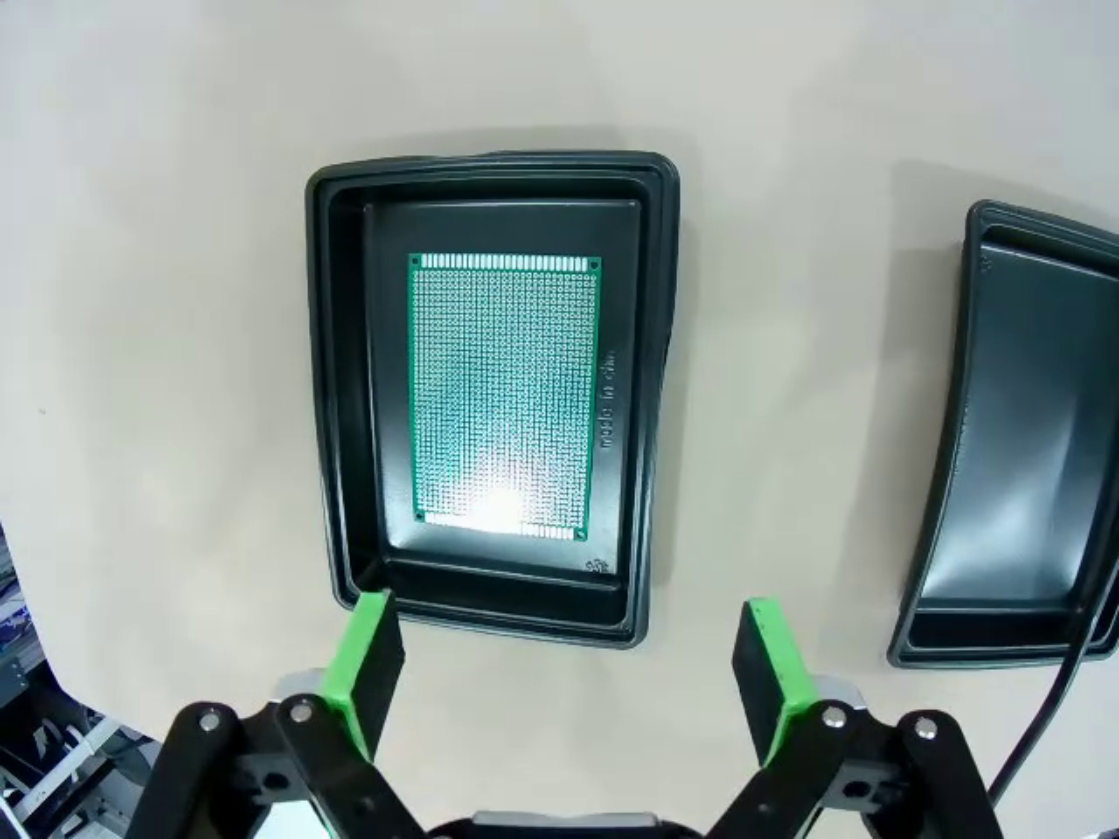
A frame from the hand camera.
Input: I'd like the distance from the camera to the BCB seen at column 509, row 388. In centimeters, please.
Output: 25.5 cm
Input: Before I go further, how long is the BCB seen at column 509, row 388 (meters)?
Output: 0.119 m
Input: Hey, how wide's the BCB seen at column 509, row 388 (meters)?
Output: 0.079 m
